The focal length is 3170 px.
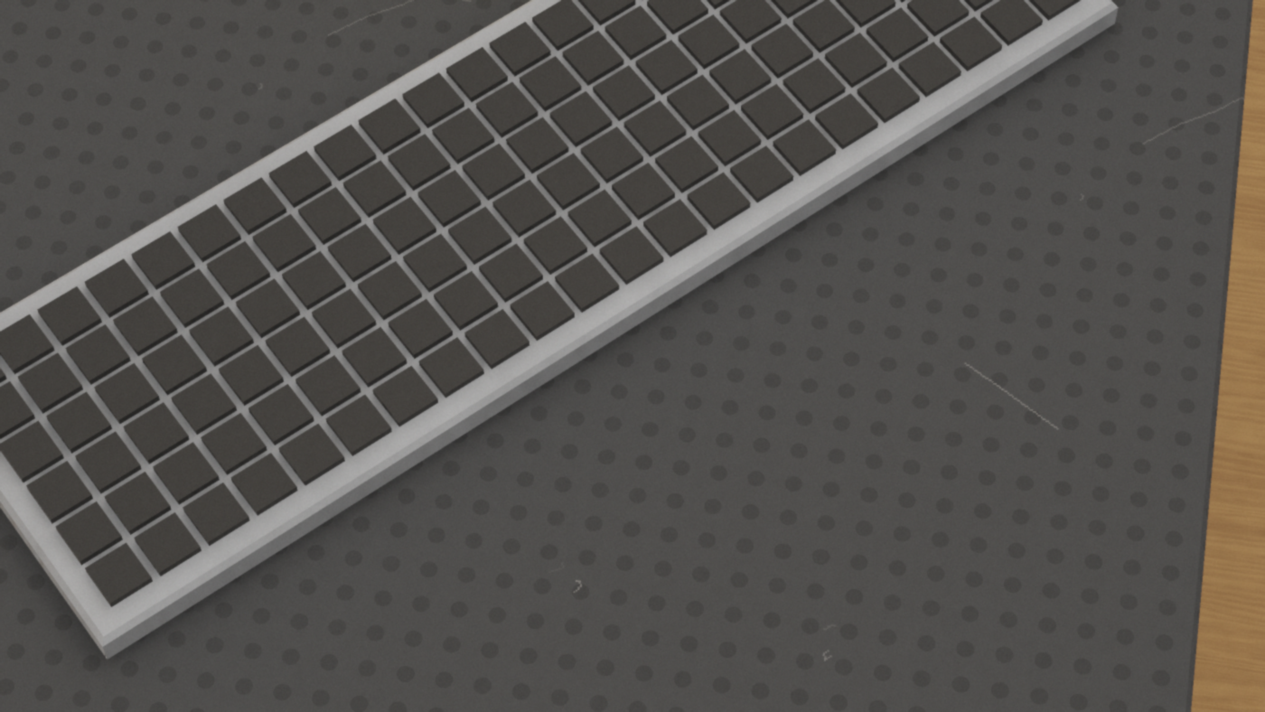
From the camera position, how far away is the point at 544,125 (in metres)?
1.130

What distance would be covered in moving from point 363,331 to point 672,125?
0.136m

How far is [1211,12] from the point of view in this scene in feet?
3.848

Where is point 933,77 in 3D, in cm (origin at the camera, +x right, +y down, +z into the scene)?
(10.8, -10.0, 113.9)

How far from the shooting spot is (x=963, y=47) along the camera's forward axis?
1.145m

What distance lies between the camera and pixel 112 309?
1.094 metres

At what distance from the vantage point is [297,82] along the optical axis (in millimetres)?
1161

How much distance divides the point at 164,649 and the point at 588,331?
180 millimetres

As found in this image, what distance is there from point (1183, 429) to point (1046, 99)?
142 mm

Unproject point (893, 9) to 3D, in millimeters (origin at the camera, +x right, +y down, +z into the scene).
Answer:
(95, -127, 1158)

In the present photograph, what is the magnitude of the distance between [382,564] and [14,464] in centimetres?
12.8

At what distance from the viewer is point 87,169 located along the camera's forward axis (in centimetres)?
114.3

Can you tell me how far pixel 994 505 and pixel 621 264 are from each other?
15.4cm

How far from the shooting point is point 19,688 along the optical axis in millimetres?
1042

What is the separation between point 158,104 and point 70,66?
0.038m

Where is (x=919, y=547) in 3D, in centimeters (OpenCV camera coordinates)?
(9.6, 6.4, 106.5)

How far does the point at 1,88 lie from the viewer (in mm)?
1161

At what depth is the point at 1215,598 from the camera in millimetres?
1852
